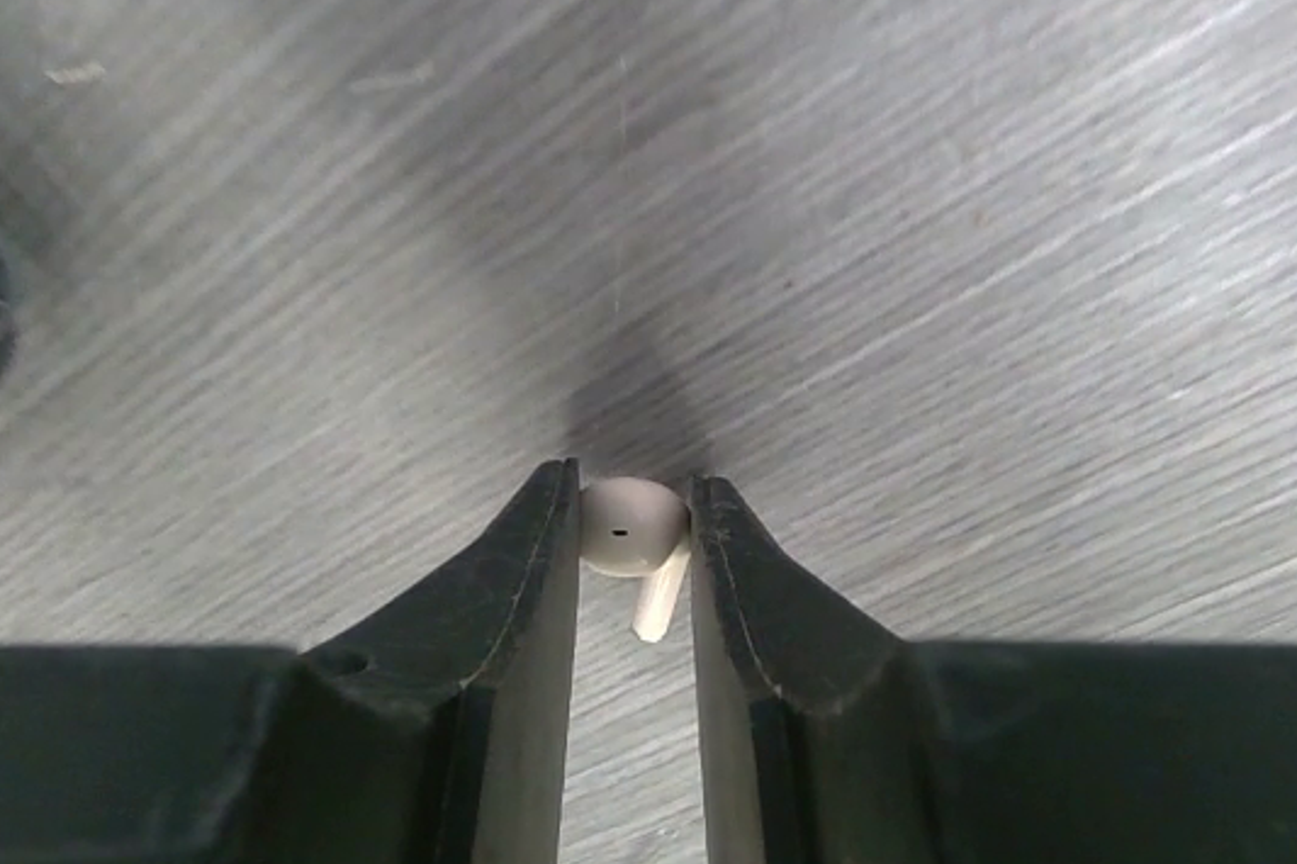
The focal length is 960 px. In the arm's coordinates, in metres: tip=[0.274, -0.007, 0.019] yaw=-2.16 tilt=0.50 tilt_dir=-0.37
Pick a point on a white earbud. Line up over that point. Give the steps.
White earbud: at (633, 517)
Going straight down, the gripper lands at: (633, 503)
Error right in the image ≈ 0.001 m
Error up in the image ≈ 0.000 m
Image right, in the arm's axes = (cos(yaw), sin(yaw)) = (cos(-2.16), sin(-2.16)) = (-0.556, -0.831)
Image up, in the arm's axes = (-sin(yaw), cos(yaw)) = (0.831, -0.556)
Move = error right · image right + error up · image up = 0.001 · (-0.556, -0.831) + 0.000 · (0.831, -0.556) = (-0.001, -0.001) m
New position = tip + move = (0.274, -0.007) + (-0.001, -0.001) = (0.273, -0.008) m
Length of the move = √((-0.001)² + (-0.001)²) = 0.001 m
Lined up before the move (within 0.02 m)? 0.001 < 0.02, so yes
